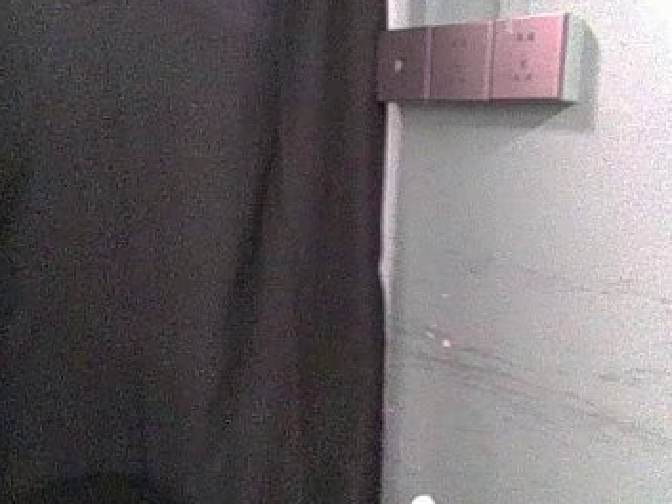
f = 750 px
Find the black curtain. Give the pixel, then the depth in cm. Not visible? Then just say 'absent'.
(x=147, y=172), 88.8 centimeters
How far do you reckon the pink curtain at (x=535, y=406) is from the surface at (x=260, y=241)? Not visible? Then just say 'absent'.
absent
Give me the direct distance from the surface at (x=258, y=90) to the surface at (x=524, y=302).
40.5 centimeters
